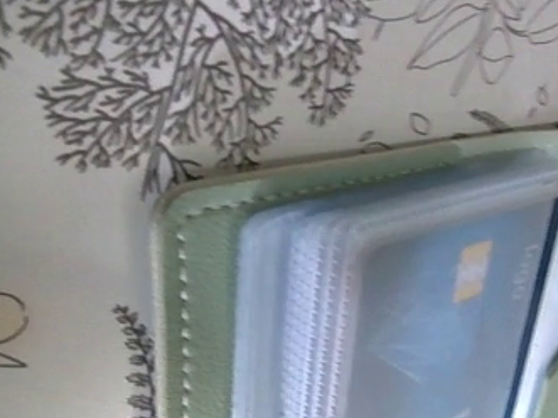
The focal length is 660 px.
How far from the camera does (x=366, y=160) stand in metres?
0.108

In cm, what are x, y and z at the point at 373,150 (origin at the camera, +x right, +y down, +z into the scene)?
(1.6, -1.0, 10.9)

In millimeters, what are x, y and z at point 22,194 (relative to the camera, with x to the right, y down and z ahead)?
(-30, -2, 80)

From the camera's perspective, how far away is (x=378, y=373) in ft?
0.341

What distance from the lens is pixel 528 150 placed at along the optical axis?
0.131m

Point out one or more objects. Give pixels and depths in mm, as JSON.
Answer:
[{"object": "blue card", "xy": [462, 331], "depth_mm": 115}]

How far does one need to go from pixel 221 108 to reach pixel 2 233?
0.032 metres

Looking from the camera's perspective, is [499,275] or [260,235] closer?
[260,235]

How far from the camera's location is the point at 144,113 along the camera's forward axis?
3.34 inches

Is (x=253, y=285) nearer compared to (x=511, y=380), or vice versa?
(x=253, y=285)

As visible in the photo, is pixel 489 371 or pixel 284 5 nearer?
pixel 284 5

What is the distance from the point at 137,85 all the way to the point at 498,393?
3.79 inches

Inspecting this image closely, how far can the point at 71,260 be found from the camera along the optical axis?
8.6 centimetres

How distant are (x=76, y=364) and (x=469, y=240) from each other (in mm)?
64

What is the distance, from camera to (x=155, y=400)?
10.1cm

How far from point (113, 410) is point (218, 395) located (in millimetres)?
16

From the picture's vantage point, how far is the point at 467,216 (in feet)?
0.348

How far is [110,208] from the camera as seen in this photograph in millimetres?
87
